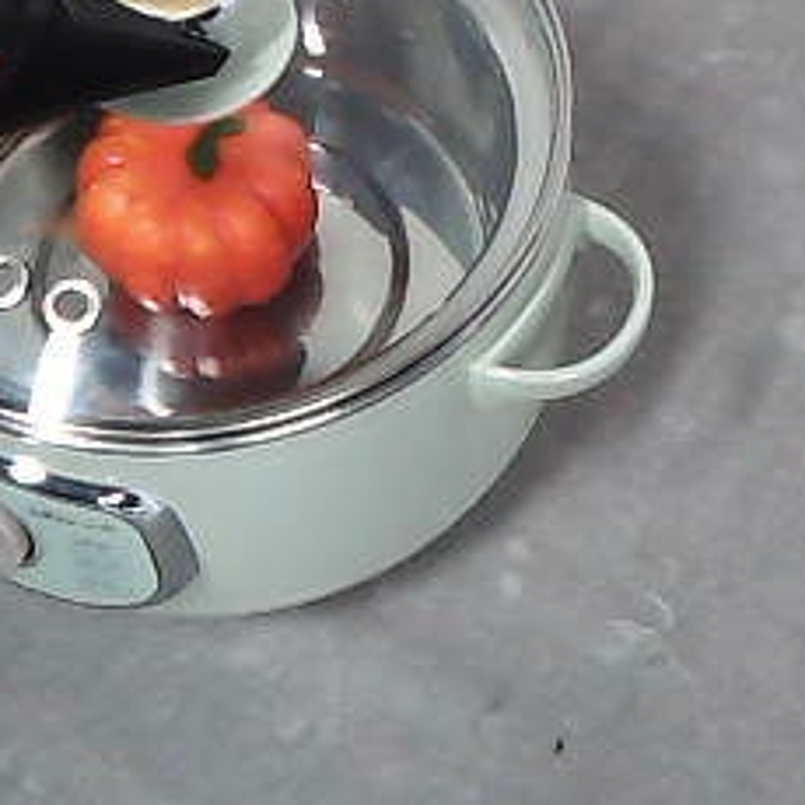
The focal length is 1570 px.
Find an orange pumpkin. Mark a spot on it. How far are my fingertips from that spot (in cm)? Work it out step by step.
Where the fingertips would meet: pixel (436, 488), depth ≈ 13.4 cm
Orange pumpkin: pixel (194, 215), depth ≈ 50.9 cm
Ahead = object depth - fingertip depth = 50.9 - 13.4 = 37.5 cm
Right of the fingertips ≈ -7.9 cm
Down from the fingertips ≈ -1.6 cm
Total distance = sqrt(ahead^2 + right^2 + down^2) = sqrt(37.5^2 + (-7.9)^2 + (-1.6)^2) = 38.4 cm
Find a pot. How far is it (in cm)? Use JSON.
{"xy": [96, 449], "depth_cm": 42.5}
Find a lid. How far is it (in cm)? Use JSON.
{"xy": [421, 82], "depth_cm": 56.7}
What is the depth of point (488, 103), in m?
0.533
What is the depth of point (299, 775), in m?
0.505
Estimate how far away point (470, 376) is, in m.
0.458
